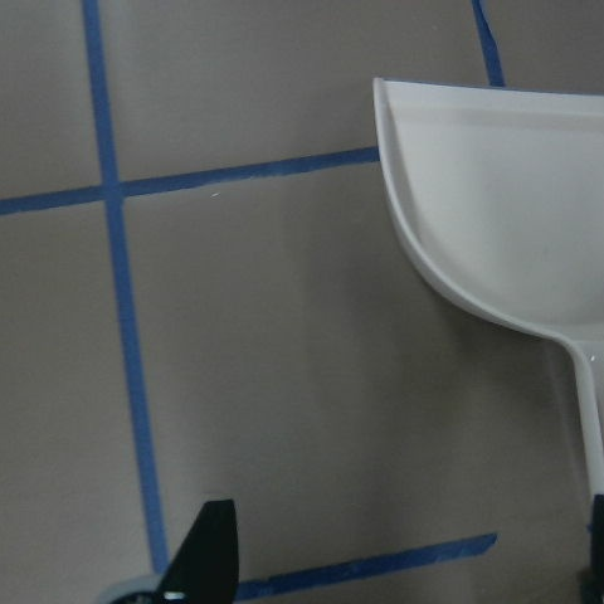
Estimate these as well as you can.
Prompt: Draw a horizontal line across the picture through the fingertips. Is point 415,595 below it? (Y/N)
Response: Y.

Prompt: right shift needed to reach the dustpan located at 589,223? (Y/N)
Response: Y

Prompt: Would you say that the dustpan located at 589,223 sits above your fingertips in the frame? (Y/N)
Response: Y.

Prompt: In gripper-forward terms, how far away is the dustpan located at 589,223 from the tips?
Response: Estimated 21.2 centimeters.

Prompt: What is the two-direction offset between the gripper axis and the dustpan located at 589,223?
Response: It's 12.5 centimeters to the right and 8.4 centimeters up in the gripper's frame.

